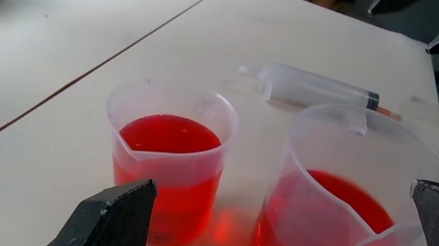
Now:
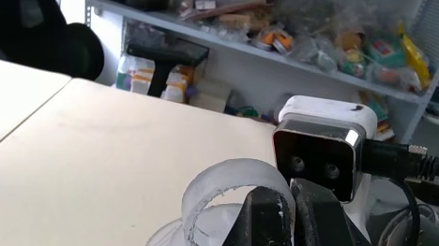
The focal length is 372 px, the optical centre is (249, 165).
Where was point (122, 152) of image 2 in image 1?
[276, 39]
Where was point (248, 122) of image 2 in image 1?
[398, 36]
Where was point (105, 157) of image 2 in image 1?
[261, 40]
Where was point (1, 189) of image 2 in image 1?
[179, 45]
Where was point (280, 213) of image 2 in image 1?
on the gripper
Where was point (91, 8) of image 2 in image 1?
out of view
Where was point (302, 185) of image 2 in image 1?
on the gripper
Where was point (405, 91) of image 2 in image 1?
out of view
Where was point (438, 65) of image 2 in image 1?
out of view
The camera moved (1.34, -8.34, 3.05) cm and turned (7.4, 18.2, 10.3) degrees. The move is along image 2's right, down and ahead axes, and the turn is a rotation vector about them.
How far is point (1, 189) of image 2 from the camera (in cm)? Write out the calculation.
In image 1: (179, 45)
Lens distortion: small
Without the rotation = (179, 45) rotated by (-7.4, -18.2, -10.3) degrees = (30, 111)
Disparity in y = 111 − 189 = -78 px
Pixels from centre = 111 − 165 = -54 px
Depth = (focal length × move down − pixels from centre × move ahead) ÷ disparity = (372 × (-8.34) − (-54) × 3.05) ÷ (-78) = (-3102.48 − (-164.7)) ÷ (-78) = -2937.78 ÷ (-78) = 37.7 cm
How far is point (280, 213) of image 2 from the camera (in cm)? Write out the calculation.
In image 1: it moves with the camera, so can't triangulate
Depth ≈ 7.6 cm
